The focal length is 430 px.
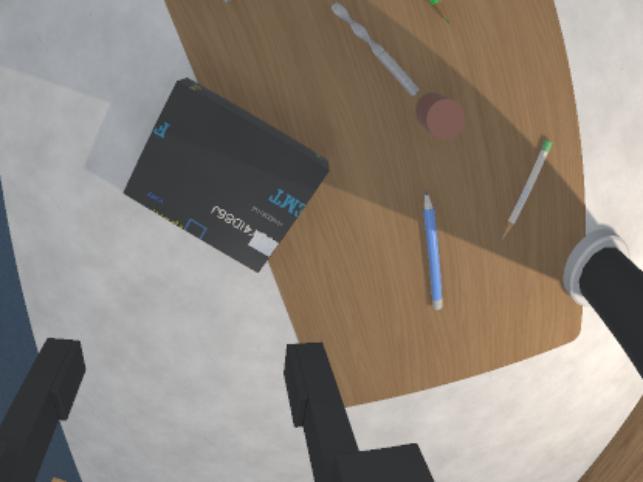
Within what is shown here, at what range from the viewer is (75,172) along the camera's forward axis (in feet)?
1.296

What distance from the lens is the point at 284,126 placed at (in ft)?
1.246

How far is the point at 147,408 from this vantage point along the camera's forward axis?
553mm

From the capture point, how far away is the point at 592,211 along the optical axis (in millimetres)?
425

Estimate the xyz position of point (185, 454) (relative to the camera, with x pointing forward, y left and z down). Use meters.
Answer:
(0.601, 0.195, 0.343)

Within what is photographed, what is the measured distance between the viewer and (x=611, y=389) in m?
0.556

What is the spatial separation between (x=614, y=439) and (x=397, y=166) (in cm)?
68.7

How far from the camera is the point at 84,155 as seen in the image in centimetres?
38.7

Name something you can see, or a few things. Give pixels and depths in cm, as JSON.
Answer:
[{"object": "cylinder", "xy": [440, 115], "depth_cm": 33.8}, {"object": "box", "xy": [223, 174], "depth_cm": 36.4}, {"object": "pen", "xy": [433, 253], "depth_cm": 42.8}]

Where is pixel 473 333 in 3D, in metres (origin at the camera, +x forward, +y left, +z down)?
(0.489, -0.183, 0.110)

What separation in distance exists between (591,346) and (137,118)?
62.7 cm

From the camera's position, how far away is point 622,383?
552 mm

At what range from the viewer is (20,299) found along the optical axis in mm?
1447
